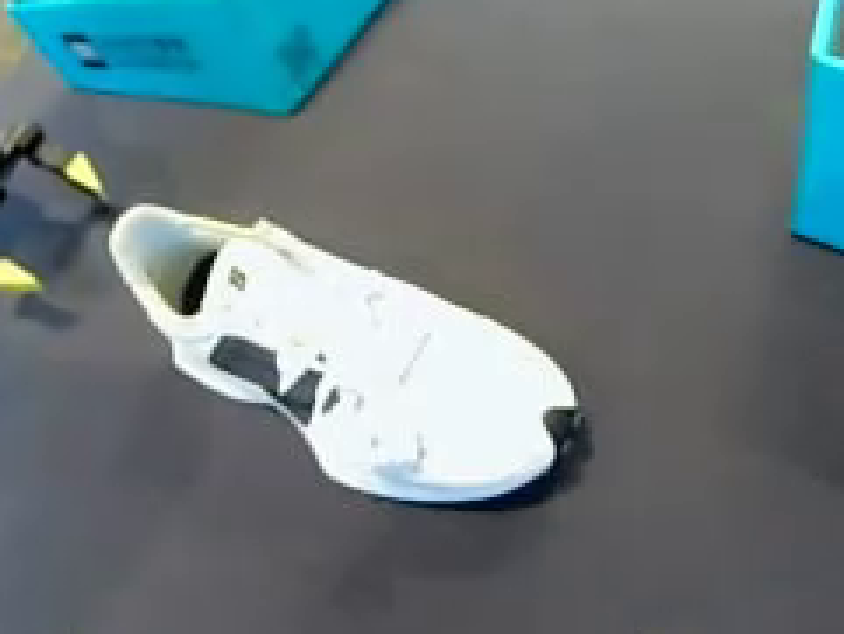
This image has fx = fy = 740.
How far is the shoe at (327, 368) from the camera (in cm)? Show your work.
Real span ≈ 10.2 cm
Endpoints: (298, 436), (371, 269)
Span in pixels = sqrt((371 - 298)^2 + (436 - 269)^2) = 182 px
Distance = focal length * real span / span in pixels = 740 * 10.2 / 182 = 41.5 cm
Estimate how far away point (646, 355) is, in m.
0.399
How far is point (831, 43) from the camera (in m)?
0.301
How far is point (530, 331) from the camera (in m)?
0.432
